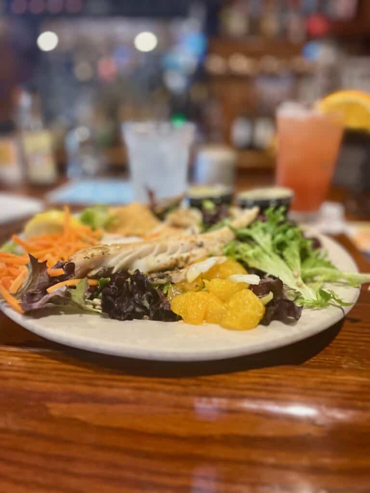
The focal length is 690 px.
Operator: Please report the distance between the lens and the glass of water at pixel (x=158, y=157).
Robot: 885 millimeters.
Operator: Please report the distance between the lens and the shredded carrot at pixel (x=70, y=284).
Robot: 557 millimeters.
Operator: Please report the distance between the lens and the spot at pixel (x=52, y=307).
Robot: 545 millimeters.
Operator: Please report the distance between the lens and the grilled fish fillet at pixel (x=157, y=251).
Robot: 604 millimeters.
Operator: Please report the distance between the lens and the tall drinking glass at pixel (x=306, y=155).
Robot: 874 millimeters.
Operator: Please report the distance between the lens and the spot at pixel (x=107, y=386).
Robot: 504 millimeters.
